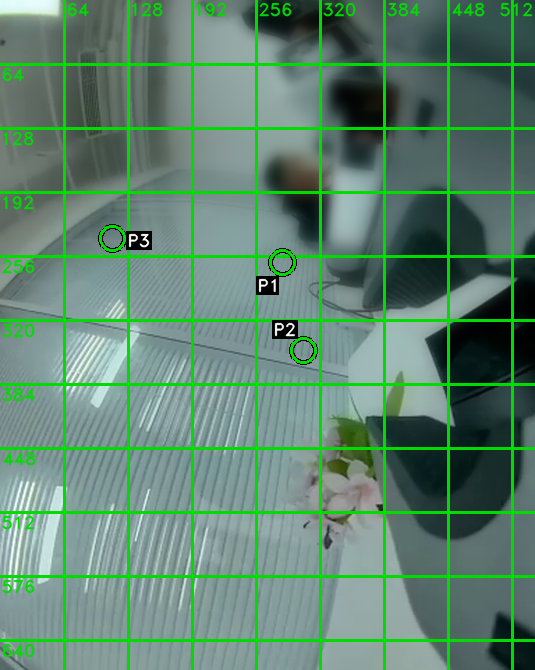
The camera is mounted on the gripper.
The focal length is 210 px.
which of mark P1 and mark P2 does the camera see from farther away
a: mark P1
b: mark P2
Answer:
a
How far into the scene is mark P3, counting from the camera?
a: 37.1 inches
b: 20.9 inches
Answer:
a
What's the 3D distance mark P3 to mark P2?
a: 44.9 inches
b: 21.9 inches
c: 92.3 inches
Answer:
a
